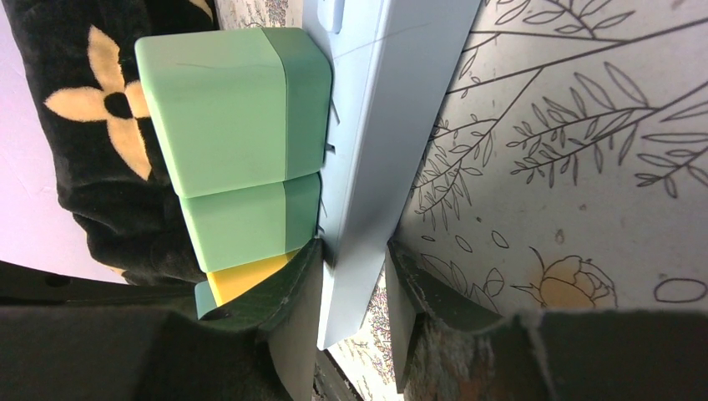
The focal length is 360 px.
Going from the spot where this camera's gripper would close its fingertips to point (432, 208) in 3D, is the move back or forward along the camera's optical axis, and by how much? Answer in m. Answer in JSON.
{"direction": "back", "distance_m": 0.028}

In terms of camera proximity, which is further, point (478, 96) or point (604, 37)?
point (478, 96)

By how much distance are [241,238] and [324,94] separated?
0.060 metres

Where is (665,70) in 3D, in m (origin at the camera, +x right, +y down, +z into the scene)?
(0.048, -0.021, 0.055)

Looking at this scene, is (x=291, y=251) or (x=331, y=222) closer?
(x=331, y=222)

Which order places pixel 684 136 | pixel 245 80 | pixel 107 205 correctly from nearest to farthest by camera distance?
pixel 684 136 < pixel 245 80 < pixel 107 205

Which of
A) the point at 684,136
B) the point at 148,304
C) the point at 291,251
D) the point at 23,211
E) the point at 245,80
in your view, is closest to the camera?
the point at 684,136

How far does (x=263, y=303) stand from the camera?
0.082 m

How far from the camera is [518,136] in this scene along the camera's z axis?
0.272 feet

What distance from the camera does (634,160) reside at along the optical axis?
6.2 cm

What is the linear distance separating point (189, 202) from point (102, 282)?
0.114m

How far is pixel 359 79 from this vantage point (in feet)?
0.281

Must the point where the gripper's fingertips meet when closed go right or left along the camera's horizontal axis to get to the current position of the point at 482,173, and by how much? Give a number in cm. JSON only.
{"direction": "right", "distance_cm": 3.4}

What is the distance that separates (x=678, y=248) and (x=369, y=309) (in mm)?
155

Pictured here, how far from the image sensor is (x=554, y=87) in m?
0.072

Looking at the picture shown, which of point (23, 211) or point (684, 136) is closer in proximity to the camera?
point (684, 136)

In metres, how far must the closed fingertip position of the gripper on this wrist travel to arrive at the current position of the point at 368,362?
0.111

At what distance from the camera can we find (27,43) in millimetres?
363

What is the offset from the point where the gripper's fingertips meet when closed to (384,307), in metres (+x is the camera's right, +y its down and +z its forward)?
(0.014, 0.033, 0.031)

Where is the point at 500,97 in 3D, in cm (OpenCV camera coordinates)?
(3.4, -2.5, 8.5)

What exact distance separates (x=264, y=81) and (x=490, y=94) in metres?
0.055

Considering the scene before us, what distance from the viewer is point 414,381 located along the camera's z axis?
7.7cm

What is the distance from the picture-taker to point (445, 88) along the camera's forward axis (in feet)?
0.312

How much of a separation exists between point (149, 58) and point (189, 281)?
0.314 meters

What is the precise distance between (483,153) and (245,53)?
0.065 metres

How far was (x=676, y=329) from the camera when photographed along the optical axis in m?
0.032

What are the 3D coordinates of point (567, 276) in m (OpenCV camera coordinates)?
(0.047, 0.016, 0.080)
